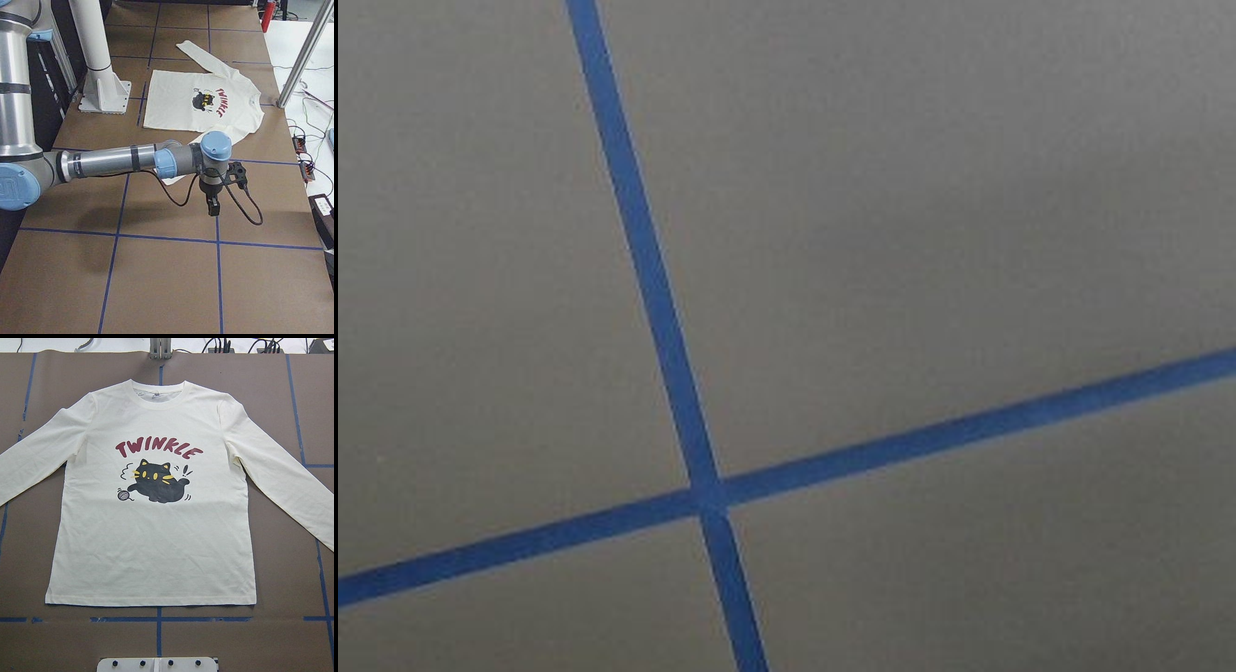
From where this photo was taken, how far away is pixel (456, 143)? 15.3 in
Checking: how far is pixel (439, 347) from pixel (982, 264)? 7.4 in
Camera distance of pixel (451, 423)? 14.8 in
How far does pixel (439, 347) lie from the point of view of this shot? 14.9 in
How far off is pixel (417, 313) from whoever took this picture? 15.0 in
